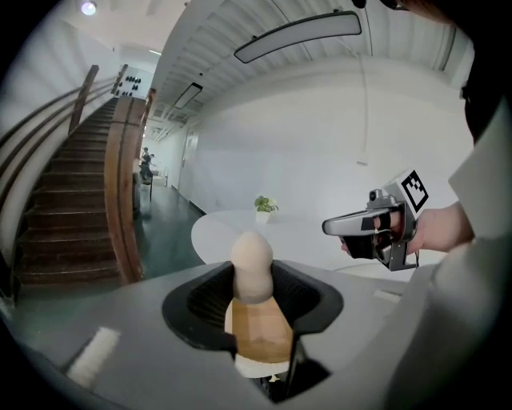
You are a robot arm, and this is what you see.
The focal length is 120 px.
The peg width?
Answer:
34 mm
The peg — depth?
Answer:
107 mm
